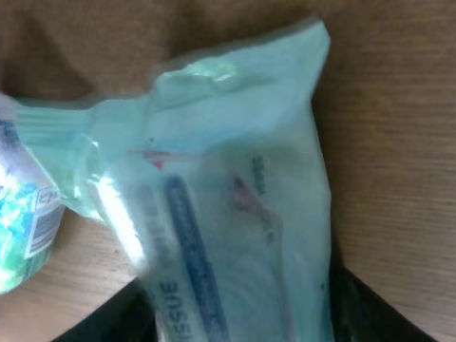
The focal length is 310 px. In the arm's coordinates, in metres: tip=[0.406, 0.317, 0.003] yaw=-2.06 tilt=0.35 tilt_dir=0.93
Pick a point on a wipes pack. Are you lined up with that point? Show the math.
Wipes pack: at (4, 208)
Going straight down, the gripper lands at: (257, 258)
Error right in the picture ≈ -0.087 m
Error up in the picture ≈ 0.015 m
Picture right, in the arm's axes = (cos(yaw), sin(yaw)) = (cos(-2.06), sin(-2.06)) = (-0.470, -0.883)
Picture up, in the arm's axes = (-sin(yaw), cos(yaw)) = (0.883, -0.470)
Move = error right × picture right + error up × picture up = -0.087 × (-0.470, -0.883) + 0.015 × (0.883, -0.470) = (0.054, 0.070) m
Goal = tip + move = (0.406, 0.317) + (0.054, 0.070) = (0.460, 0.387) m
Length of the move = √(0.054² + 0.070²) = 0.088 m
Lined up (within 0.02 m)? 0.088 ≥ 0.02, so no
